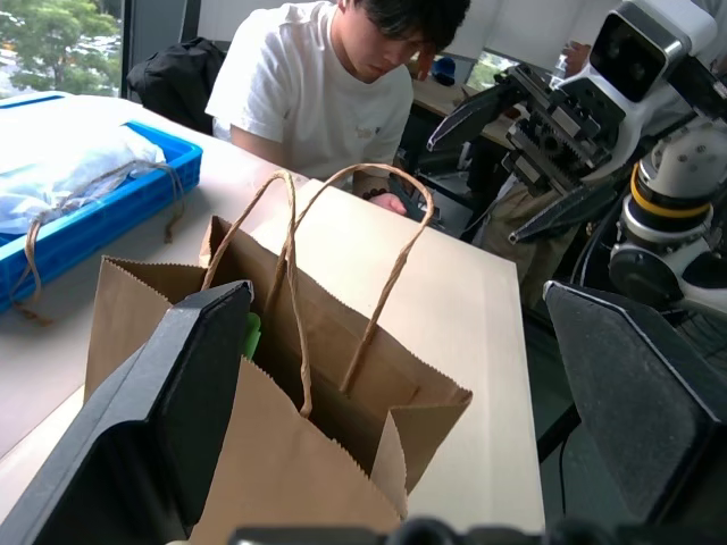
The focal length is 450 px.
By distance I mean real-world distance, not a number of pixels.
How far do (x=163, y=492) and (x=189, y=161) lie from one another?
1.875 ft

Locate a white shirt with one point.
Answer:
(318, 84)

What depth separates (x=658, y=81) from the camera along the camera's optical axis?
0.768 feet

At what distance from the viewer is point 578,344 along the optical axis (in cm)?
9.0

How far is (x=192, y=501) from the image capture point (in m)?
0.070

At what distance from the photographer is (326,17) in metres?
0.835

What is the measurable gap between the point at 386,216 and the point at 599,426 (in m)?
0.709

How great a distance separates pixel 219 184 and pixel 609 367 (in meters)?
0.658

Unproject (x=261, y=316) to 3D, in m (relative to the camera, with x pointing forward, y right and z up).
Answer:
(0.293, -0.066, -0.027)

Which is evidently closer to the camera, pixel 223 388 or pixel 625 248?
pixel 223 388

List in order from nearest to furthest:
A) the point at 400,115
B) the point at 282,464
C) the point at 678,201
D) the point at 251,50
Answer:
the point at 282,464, the point at 678,201, the point at 251,50, the point at 400,115

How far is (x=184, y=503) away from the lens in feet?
0.224

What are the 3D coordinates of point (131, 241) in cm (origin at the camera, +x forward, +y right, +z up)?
(49.7, -25.9, 3.7)

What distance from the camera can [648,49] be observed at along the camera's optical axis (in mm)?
225

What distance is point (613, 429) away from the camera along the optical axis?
0.077 metres

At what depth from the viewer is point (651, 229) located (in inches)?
14.93

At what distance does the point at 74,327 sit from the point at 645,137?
0.452 meters

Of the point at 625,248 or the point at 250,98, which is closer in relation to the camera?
the point at 625,248
